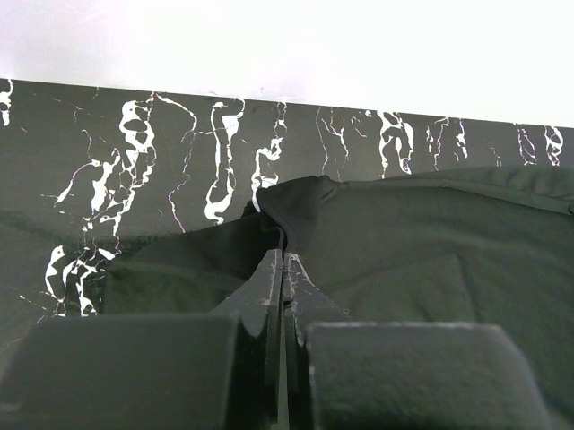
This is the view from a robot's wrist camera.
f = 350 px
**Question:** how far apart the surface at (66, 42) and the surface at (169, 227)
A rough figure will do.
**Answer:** ~141 mm

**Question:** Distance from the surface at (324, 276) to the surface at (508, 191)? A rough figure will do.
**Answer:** ~227 mm

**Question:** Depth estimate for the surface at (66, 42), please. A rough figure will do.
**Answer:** ~227 mm

